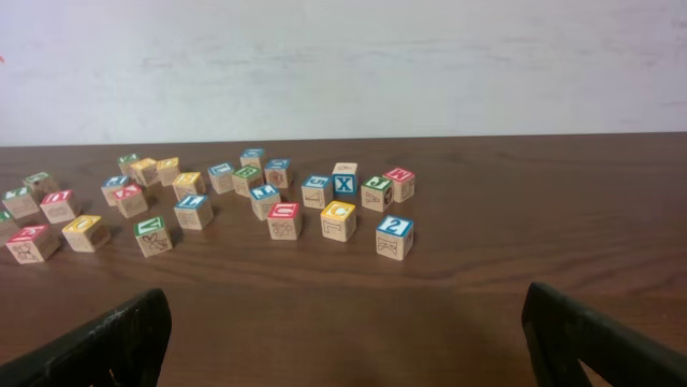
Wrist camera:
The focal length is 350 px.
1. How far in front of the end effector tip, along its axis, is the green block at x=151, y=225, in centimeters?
approx. 25.5 cm
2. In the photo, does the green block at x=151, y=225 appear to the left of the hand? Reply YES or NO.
YES
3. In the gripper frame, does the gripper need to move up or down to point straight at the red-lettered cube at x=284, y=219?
down
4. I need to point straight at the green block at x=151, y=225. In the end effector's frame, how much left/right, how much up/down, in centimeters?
left: 20.7 cm, then down: 11.9 cm
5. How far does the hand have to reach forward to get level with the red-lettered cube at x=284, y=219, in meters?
approx. 0.256 m
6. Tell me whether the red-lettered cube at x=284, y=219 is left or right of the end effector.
left
